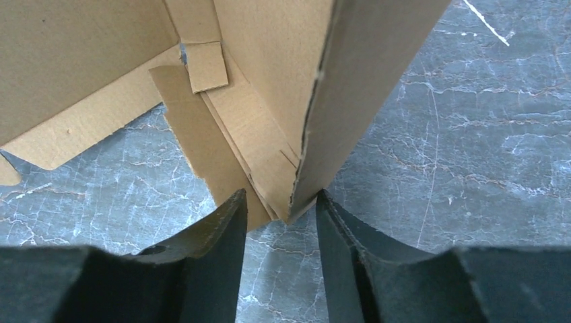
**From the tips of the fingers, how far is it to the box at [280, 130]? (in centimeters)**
Around 5.2 cm, I'd say.

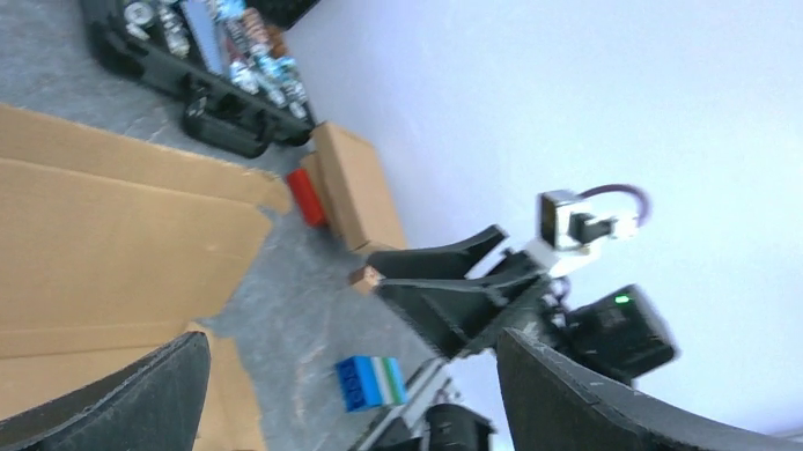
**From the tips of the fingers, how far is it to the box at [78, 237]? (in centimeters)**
Around 23.8 cm, I'd say.

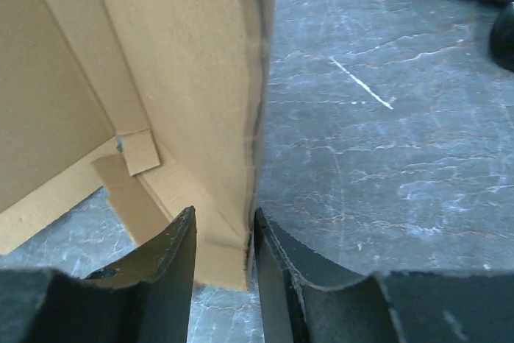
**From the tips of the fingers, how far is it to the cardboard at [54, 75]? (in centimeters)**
Around 14.0 cm, I'd say.

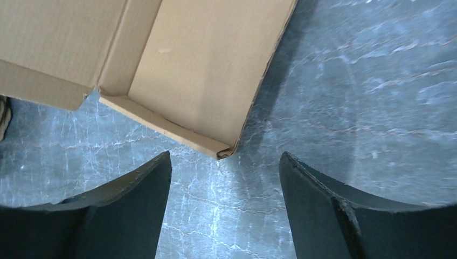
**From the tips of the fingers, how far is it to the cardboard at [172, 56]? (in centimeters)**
Around 12.6 cm, I'd say.

